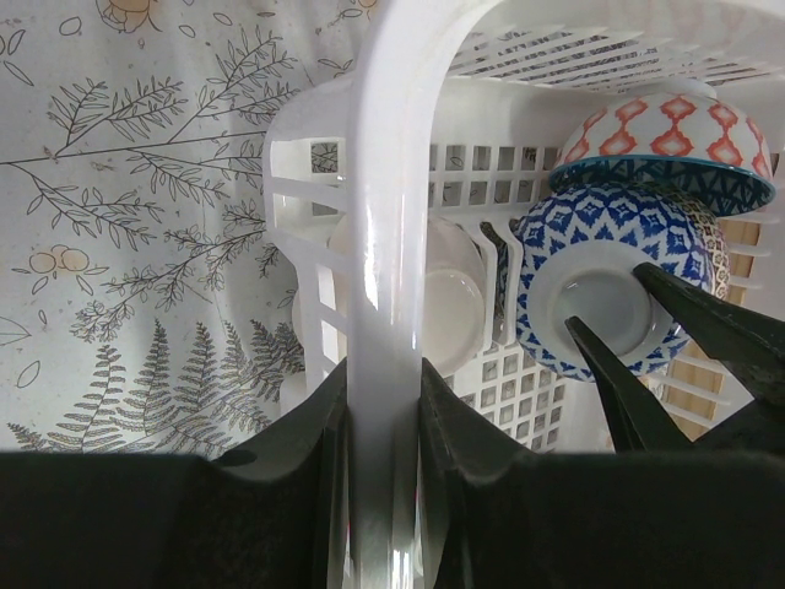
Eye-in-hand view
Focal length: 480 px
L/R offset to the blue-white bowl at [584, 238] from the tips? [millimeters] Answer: 96 to the right
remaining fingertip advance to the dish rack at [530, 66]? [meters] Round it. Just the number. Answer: 0.14
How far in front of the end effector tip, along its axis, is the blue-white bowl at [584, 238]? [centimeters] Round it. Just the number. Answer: 9
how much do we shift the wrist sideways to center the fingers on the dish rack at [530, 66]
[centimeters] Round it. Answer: 7 to the right
